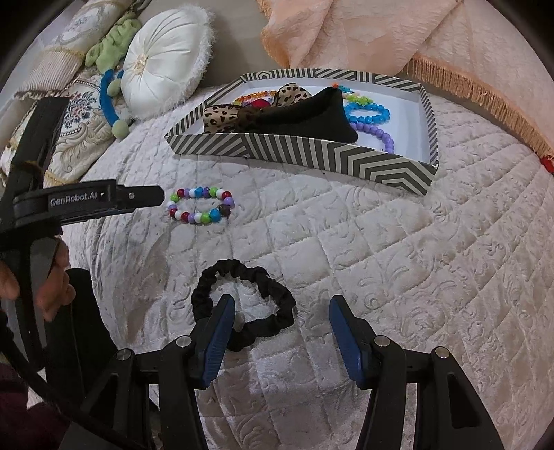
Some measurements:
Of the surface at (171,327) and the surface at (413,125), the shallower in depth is the surface at (171,327).
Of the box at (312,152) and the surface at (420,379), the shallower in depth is the surface at (420,379).
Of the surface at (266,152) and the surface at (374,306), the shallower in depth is the surface at (374,306).
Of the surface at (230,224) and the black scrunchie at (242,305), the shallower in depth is the black scrunchie at (242,305).
